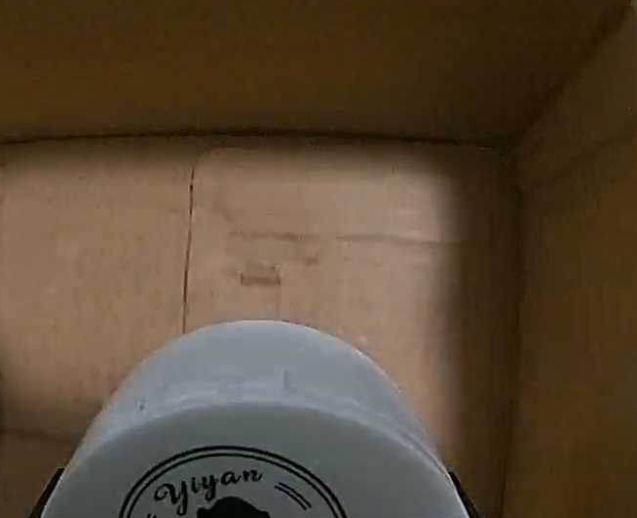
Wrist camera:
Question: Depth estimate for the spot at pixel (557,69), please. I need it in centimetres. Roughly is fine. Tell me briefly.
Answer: Depth: 15 cm.

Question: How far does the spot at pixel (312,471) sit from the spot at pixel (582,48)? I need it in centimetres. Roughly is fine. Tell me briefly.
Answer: Somewhere around 13 cm.

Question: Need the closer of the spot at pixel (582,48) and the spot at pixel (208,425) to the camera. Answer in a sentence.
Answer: It looks like the spot at pixel (208,425) is nearer.

